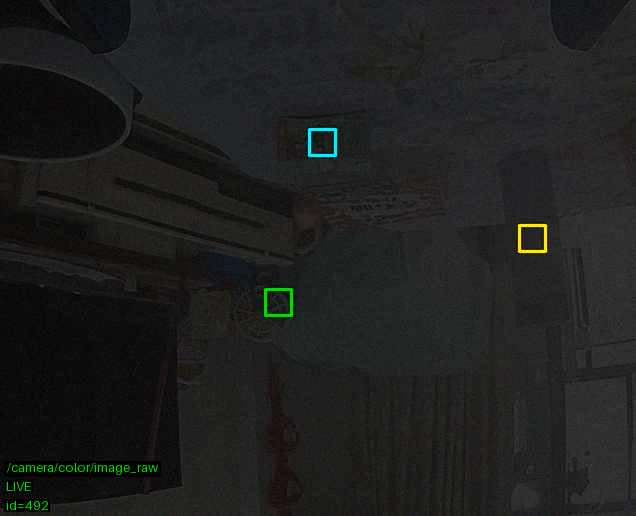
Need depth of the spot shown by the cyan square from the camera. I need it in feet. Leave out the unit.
1.4
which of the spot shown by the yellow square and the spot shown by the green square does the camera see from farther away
spot shown by the green square
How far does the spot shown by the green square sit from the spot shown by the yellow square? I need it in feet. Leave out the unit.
5.4
